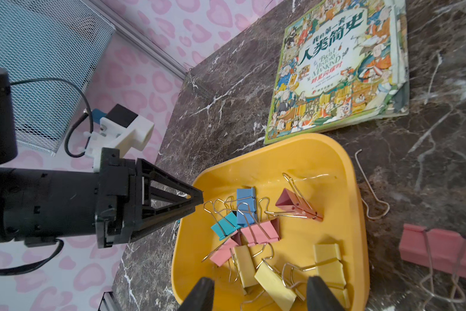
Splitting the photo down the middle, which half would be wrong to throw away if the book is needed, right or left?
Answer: right
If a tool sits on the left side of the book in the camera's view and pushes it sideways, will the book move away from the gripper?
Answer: yes
